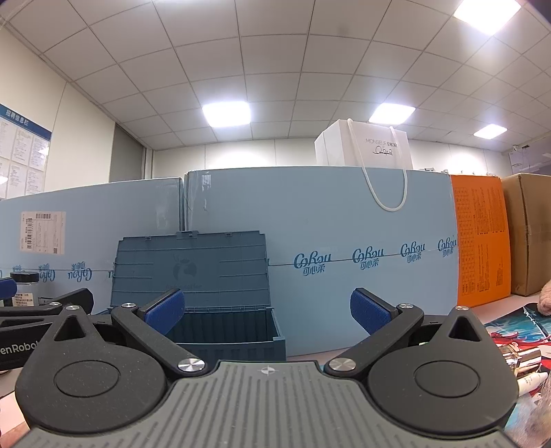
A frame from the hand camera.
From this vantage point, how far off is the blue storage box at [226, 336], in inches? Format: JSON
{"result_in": 10.7}
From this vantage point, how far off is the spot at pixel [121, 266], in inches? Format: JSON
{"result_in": 11.7}
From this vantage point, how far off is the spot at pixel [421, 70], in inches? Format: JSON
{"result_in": 78.9}
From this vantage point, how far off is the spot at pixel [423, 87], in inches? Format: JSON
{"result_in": 91.4}
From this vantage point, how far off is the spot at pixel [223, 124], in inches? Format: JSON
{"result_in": 136.1}
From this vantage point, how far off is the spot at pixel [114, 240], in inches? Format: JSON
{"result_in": 13.5}
